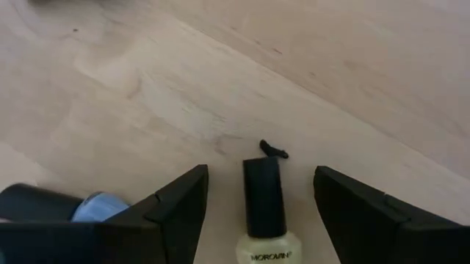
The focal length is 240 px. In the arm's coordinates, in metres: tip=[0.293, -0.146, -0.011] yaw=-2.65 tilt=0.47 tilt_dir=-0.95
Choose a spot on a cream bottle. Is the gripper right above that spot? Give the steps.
Cream bottle: pixel (266, 220)
Spot straight below the gripper: (259, 172)
Gap right in the picture ≈ 0.002 m
Gap up in the picture ≈ -0.017 m
Picture right, in the arm's axes = (cos(yaw), sin(yaw)) = (cos(-2.65), sin(-2.65)) = (-0.882, -0.472)
Picture up, in the arm's axes = (-sin(yaw), cos(yaw)) = (0.472, -0.882)
Move = gap right × picture right + gap up × picture up = 0.002 × (-0.882, -0.472) + (-0.017) × (0.472, -0.882) = (-0.010, 0.014) m
Target = tip + move = (0.293, -0.146) + (-0.010, 0.014) = (0.283, -0.132) m
Length of the move = √((-0.010)² + 0.014²) = 0.017 m
Lined up (within 0.02 m)? 0.017 < 0.02, so yes
